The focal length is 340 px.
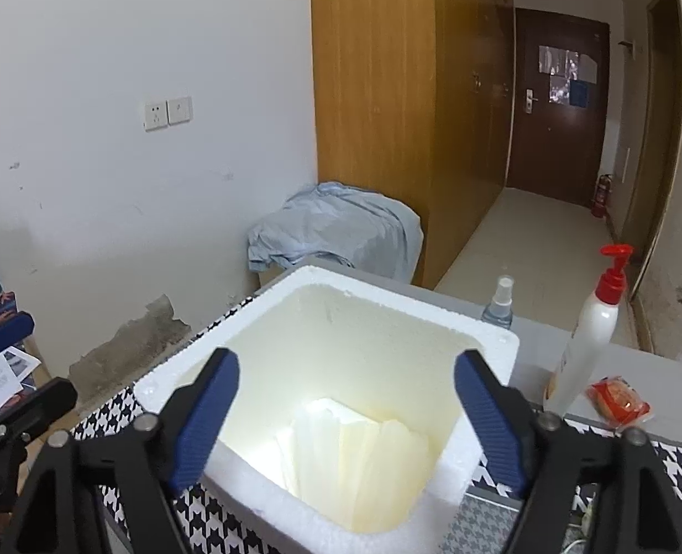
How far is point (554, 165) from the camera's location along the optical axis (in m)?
2.921

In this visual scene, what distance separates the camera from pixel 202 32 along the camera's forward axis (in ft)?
2.811

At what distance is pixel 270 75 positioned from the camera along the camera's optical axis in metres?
1.171

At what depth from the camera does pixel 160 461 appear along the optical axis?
6.4cm

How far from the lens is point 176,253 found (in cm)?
110.3

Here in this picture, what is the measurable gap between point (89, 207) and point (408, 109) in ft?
3.911

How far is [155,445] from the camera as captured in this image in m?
0.067

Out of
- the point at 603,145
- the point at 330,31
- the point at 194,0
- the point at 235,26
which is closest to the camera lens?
the point at 194,0

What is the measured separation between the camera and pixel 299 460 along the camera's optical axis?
0.273m

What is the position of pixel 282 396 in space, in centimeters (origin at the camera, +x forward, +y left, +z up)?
(28.3, 5.1, -10.5)

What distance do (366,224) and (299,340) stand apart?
1.052 m

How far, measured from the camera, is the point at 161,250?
41.23 inches

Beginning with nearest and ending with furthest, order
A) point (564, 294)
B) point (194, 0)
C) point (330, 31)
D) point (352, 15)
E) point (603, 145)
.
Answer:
point (194, 0) < point (352, 15) < point (330, 31) < point (564, 294) < point (603, 145)

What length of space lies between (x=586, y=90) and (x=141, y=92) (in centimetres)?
364.8

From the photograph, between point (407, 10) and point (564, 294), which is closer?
point (407, 10)

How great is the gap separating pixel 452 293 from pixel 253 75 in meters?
1.444

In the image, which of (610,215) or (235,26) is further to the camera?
(610,215)

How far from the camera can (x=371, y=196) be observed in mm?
1452

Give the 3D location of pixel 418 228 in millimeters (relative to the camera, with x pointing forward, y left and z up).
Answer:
(1383, -324, 203)

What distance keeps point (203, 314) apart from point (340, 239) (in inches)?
24.71

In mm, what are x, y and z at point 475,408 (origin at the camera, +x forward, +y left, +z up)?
(93, -41, -41)

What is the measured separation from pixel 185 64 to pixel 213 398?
1161mm

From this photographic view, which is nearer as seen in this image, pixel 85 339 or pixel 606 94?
pixel 85 339
